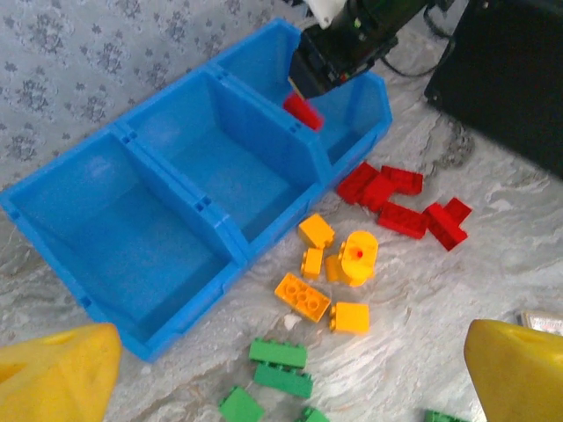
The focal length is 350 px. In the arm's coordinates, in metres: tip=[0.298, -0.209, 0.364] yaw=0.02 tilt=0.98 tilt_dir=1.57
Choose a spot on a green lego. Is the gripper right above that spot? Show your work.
Green lego: pixel (273, 352)
Going straight down, the gripper lands at: (283, 395)
Error right in the picture ≈ -0.011 m
Error up in the picture ≈ 0.042 m
Picture right, in the arm's axes = (cos(yaw), sin(yaw)) = (cos(0.02), sin(0.02)) = (1.000, 0.020)
Picture up, in the arm's axes = (-sin(yaw), cos(yaw)) = (-0.020, 1.000)
Move = error right × picture right + error up × picture up = -0.011 × (1.000, 0.020) + 0.042 × (-0.020, 1.000) = (-0.012, 0.042) m
Target = tip + move = (0.298, -0.209) + (-0.012, 0.042) = (0.286, -0.167) m
Distance to move = √((-0.012)² + 0.042²) = 0.044 m
Lined up (within 0.02 m)? 0.044 ≥ 0.02, so no
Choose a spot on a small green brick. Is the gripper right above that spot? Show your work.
Small green brick: pixel (270, 375)
Going straight down, the gripper lands at: (283, 395)
Error right in the picture ≈ -0.014 m
Error up in the picture ≈ 0.018 m
Picture right, in the arm's axes = (cos(yaw), sin(yaw)) = (cos(0.02), sin(0.02)) = (1.000, 0.020)
Picture up, in the arm's axes = (-sin(yaw), cos(yaw)) = (-0.020, 1.000)
Move = error right × picture right + error up × picture up = -0.014 × (1.000, 0.020) + 0.018 × (-0.020, 1.000) = (-0.014, 0.018) m
Target = tip + move = (0.298, -0.209) + (-0.014, 0.018) = (0.284, -0.191) m
Distance to move = √((-0.014)² + 0.018²) = 0.023 m
Lined up (within 0.02 m)? 0.023 ≥ 0.02, so no
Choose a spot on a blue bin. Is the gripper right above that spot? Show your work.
Blue bin: pixel (155, 213)
Going straight down, the gripper lands at: (283, 395)
Error right in the picture ≈ -0.184 m
Error up in the picture ≈ 0.231 m
Picture right, in the arm's axes = (cos(yaw), sin(yaw)) = (cos(0.02), sin(0.02)) = (1.000, 0.020)
Picture up, in the arm's axes = (-sin(yaw), cos(yaw)) = (-0.020, 1.000)
Move = error right × picture right + error up × picture up = -0.184 × (1.000, 0.020) + 0.231 × (-0.020, 1.000) = (-0.189, 0.227) m
Target = tip + move = (0.298, -0.209) + (-0.189, 0.227) = (0.109, 0.018) m
Distance to move = √((-0.189)² + 0.227²) = 0.295 m
Lined up (within 0.02 m)? 0.295 ≥ 0.02, so no
